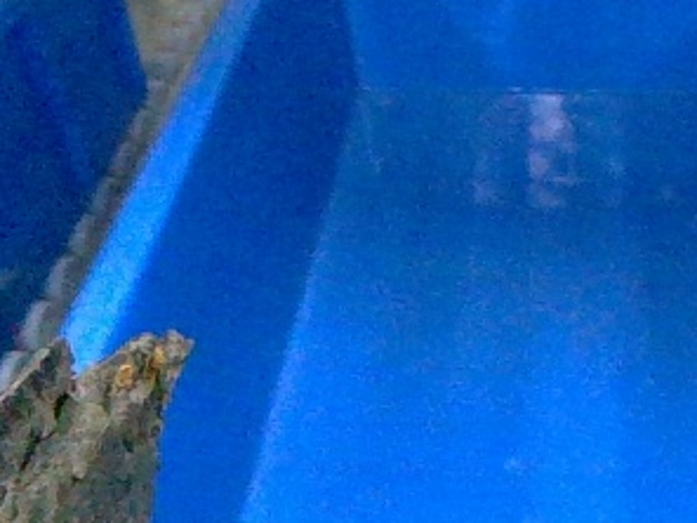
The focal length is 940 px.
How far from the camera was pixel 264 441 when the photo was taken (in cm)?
50.1

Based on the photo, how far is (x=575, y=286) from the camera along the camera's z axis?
21.89 inches

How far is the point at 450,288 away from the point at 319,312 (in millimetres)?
79

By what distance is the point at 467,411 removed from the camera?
1.655ft

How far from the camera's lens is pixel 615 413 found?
49.0 centimetres

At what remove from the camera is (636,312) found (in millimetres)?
534

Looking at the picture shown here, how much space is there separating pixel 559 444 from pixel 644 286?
12.3cm

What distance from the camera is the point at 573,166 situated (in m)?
0.630

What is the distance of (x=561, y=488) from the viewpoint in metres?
0.465

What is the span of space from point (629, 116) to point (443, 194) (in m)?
0.156

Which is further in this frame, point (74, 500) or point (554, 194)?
point (554, 194)

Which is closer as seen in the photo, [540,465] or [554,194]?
[540,465]

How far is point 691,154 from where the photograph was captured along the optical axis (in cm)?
62.3

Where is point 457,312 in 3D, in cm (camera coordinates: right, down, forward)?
(6.5, 2.9, 55.5)

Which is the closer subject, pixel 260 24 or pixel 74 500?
pixel 74 500

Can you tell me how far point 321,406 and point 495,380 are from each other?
95mm

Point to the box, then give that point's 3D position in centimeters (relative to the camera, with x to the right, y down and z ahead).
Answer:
(556,368), at (11.5, 5.9, 51.5)

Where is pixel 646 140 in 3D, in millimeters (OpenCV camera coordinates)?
(210, -85, 639)
